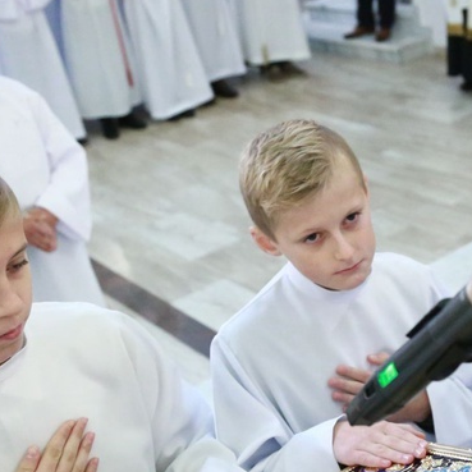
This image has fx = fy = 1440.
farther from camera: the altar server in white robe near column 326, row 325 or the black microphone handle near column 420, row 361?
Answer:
altar server in white robe
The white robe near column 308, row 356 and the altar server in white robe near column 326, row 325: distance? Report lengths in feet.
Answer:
0.2
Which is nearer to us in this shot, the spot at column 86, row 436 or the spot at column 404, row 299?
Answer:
spot at column 86, row 436
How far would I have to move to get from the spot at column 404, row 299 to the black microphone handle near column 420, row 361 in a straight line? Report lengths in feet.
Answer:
2.8
